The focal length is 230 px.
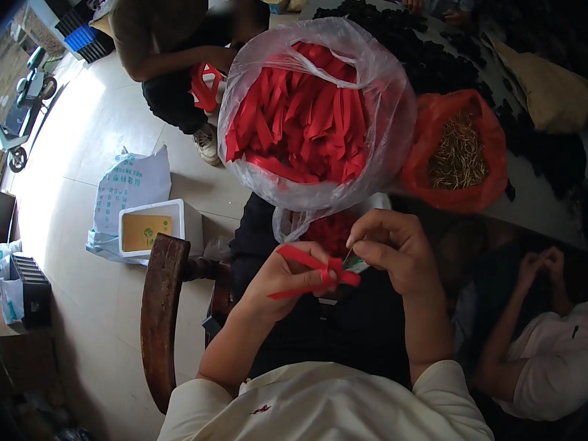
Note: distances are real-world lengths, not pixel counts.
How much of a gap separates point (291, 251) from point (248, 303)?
76 mm

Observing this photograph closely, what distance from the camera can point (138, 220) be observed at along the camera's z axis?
764 mm

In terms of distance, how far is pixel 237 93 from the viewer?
0.345 metres

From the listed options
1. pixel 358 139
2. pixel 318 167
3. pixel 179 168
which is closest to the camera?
pixel 358 139

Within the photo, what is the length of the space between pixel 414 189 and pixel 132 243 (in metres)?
0.904

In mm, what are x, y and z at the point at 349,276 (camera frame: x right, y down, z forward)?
(54, 54, 209)

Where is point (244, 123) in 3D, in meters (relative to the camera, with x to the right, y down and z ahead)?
(-0.073, -0.145, 0.310)

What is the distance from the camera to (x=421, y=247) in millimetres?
185

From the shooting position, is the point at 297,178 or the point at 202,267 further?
the point at 202,267

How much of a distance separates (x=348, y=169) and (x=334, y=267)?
144 millimetres

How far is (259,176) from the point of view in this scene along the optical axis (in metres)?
0.330

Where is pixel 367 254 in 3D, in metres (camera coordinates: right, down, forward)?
(0.066, 0.031, 0.194)

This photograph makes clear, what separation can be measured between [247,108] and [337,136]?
145mm

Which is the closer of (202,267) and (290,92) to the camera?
(290,92)

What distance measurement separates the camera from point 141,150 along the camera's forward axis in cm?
101.2

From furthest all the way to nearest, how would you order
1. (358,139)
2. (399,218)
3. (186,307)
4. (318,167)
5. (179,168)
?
(179,168), (186,307), (318,167), (358,139), (399,218)

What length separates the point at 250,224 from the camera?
0.554m

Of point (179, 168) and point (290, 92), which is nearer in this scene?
point (290, 92)

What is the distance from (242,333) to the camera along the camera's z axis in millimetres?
247

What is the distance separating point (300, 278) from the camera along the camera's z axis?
21.9 cm

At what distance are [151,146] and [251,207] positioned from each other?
866mm

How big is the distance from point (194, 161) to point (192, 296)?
629 mm

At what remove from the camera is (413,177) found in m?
0.290
